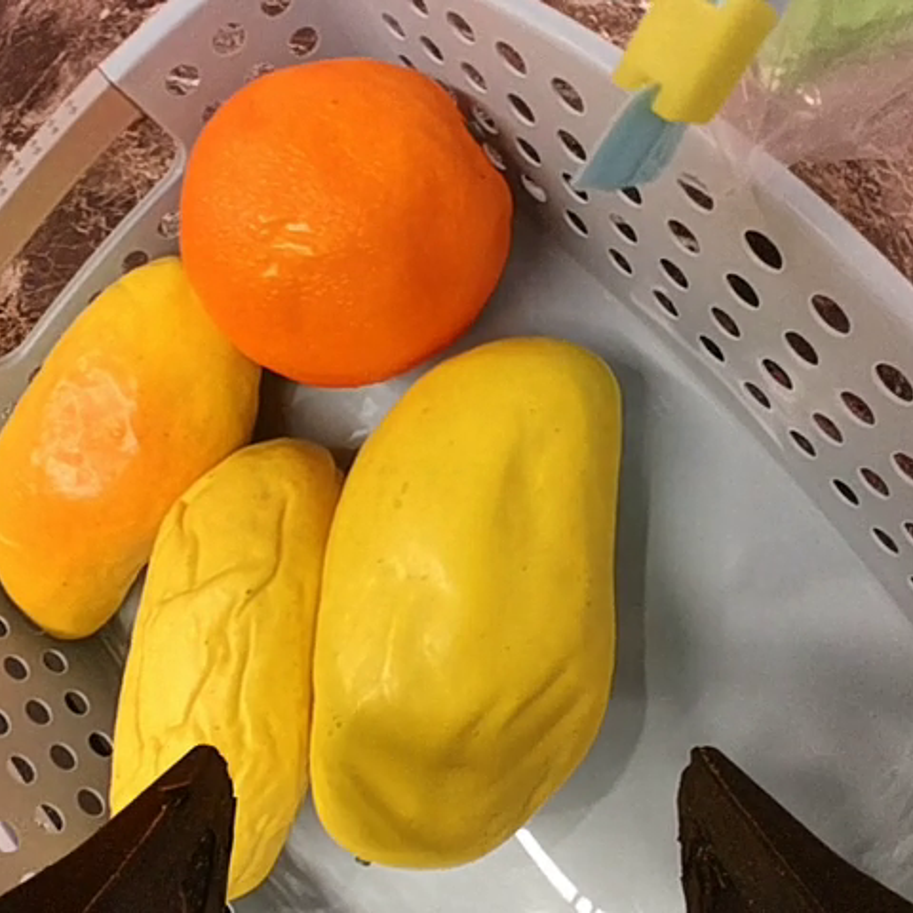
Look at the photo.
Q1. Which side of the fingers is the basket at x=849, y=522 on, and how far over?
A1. Right by 3.6 in.

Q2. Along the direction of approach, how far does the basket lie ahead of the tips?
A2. 2.1 in.

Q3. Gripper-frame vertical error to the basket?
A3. Up by 0.6 in.

